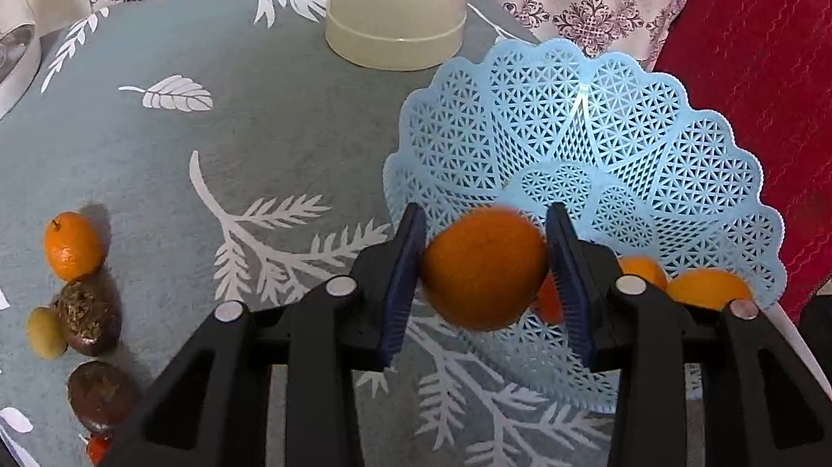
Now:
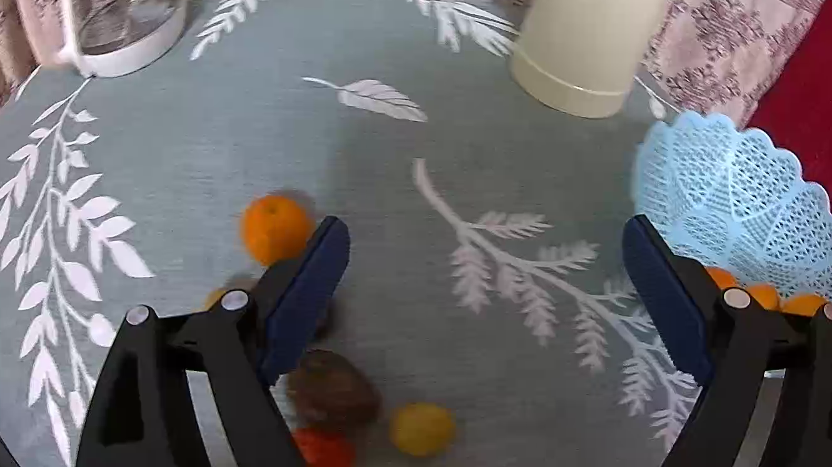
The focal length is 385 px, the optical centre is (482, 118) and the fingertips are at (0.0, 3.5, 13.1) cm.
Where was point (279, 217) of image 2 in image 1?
[63, 233]
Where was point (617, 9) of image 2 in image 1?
out of view
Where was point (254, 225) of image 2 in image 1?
[49, 244]
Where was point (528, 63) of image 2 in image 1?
[333, 22]
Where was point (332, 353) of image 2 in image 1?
[109, 365]
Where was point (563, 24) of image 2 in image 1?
out of view
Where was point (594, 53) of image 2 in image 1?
out of view
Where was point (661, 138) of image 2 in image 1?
[466, 79]
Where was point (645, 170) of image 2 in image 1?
[439, 121]
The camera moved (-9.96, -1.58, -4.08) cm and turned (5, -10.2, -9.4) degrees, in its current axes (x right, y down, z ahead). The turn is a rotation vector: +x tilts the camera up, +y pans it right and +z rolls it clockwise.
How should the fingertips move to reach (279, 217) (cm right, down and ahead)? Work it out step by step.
Match in image 1: (63, 233)
Lens distortion: too large to triangulate
Depth ≈ 17.1 cm
Right of the camera ≈ -10.3 cm
Down from the camera ≈ 5.0 cm
Offset = (right, down, depth) - fingertips = (-10.3, 5.0, 17.1) - (0.0, 3.5, 13.1) = (-10.3, 1.5, 4.0) cm
Would closing now pinch that exact spot? no
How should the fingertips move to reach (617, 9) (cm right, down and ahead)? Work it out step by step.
Match in image 1: out of view, so can't triangulate
Depth ≈ 29.5 cm
Right of the camera ≈ 11.1 cm
Down from the camera ≈ -9.0 cm
Offset = (right, down, depth) - fingertips = (11.1, -9.0, 29.5) - (0.0, 3.5, 13.1) = (11.1, -12.5, 16.4) cm
Would closing now pinch that exact spot? no
